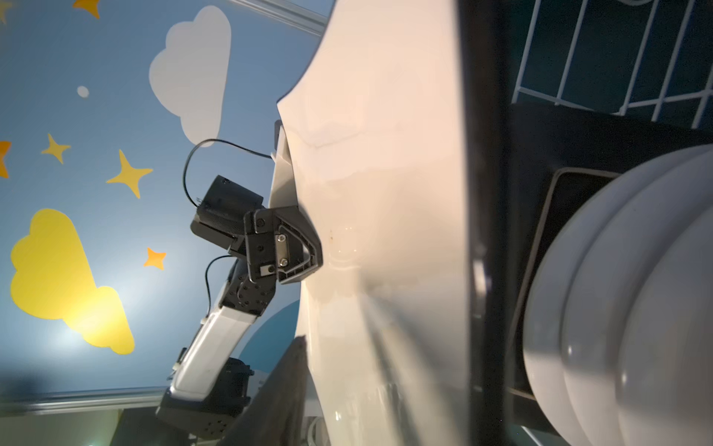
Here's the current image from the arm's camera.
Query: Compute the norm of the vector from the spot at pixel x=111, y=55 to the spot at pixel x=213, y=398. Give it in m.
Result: The distance is about 0.72m.
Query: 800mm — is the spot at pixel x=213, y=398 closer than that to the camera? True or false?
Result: true
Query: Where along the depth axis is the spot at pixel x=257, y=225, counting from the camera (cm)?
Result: Roughly 24cm from the viewpoint.
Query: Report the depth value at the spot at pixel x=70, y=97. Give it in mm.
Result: The camera is 568mm from the spot at pixel x=70, y=97.
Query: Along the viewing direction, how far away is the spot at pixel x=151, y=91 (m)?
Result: 0.61m or so.
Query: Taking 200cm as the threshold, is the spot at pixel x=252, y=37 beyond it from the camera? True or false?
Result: false
